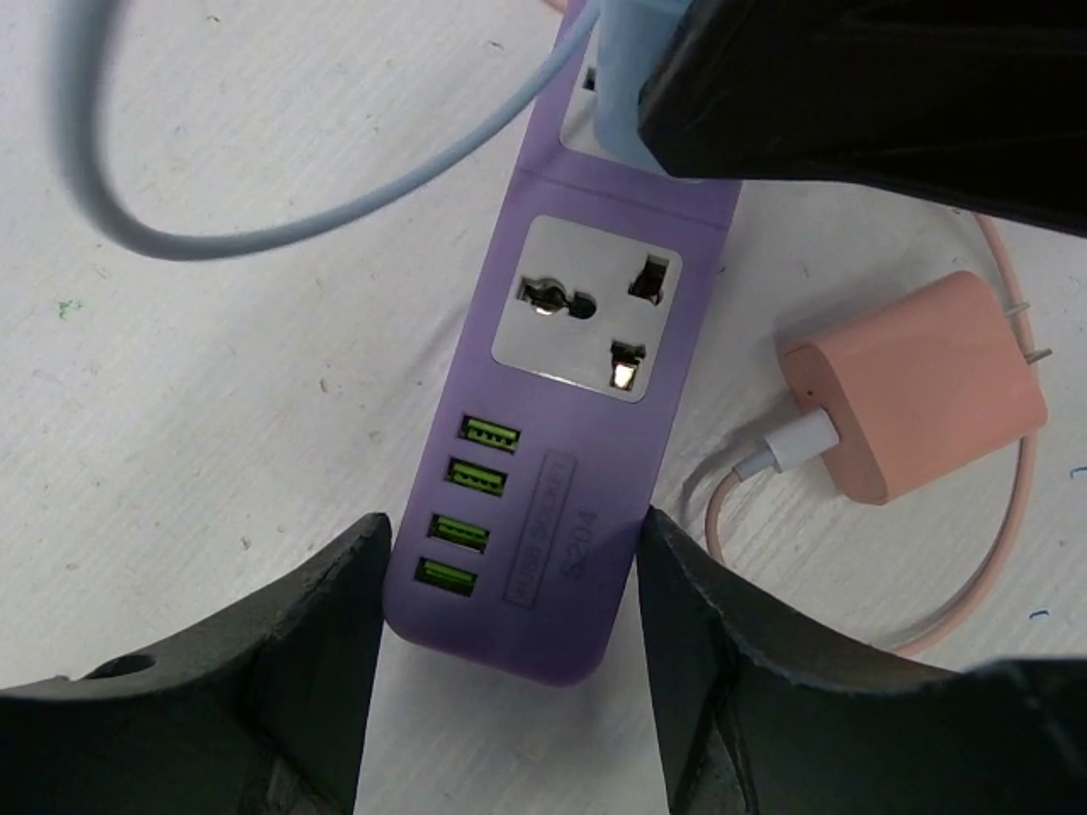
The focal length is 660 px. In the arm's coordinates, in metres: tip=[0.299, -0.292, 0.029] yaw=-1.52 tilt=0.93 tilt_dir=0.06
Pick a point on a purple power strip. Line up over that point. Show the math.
Purple power strip: pixel (569, 427)
Spot straight below the gripper: (517, 522)
Offset right in the image ≈ 0.011 m
Offset up in the image ≈ 0.020 m
Image right, in the arm's axes = (cos(yaw), sin(yaw)) = (cos(-1.52), sin(-1.52)) = (0.051, -0.999)
Image up, in the arm's axes = (-sin(yaw), cos(yaw)) = (0.999, 0.051)
Move = offset right · image right + offset up · image up = 0.011 · (0.051, -0.999) + 0.020 · (0.999, 0.051) = (0.021, -0.010) m
Target = tip + move = (0.299, -0.292) + (0.021, -0.010) = (0.320, -0.302) m
Length of the move = √(0.021² + (-0.010)²) = 0.023 m
Lined up to begin with (within 0.02 m)? 0.023 ≥ 0.02, so no
